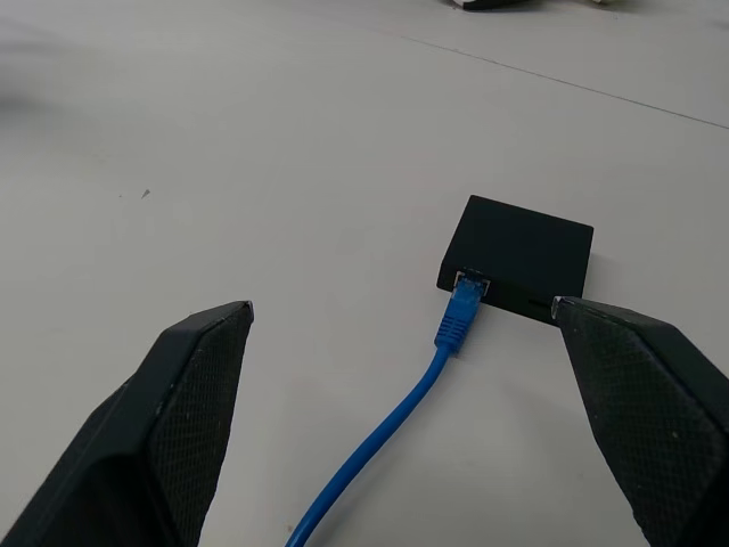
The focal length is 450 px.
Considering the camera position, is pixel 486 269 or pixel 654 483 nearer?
pixel 654 483

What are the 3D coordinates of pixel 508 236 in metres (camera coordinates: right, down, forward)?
(0.060, -0.015, 0.180)

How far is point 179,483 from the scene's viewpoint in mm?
64

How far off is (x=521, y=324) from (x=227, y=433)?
128 millimetres

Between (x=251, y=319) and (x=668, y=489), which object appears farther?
(x=251, y=319)

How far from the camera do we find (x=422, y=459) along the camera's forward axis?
0.137 metres

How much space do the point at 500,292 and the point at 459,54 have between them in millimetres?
240

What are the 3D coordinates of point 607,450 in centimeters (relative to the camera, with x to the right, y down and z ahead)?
(4.5, 3.2, 8.0)

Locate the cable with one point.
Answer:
(432, 376)

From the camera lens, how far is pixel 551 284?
0.541ft

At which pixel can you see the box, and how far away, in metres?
(522, 252), 0.175 metres

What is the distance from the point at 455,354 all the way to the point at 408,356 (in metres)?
0.017

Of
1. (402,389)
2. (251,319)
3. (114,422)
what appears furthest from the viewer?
(402,389)

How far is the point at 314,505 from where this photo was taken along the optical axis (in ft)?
0.374

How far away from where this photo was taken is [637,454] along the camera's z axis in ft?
0.236

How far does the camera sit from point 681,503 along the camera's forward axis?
62 mm

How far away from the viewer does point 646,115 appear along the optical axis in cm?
28.3

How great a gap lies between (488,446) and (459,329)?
39 mm

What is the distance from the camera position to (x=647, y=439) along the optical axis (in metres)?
0.070
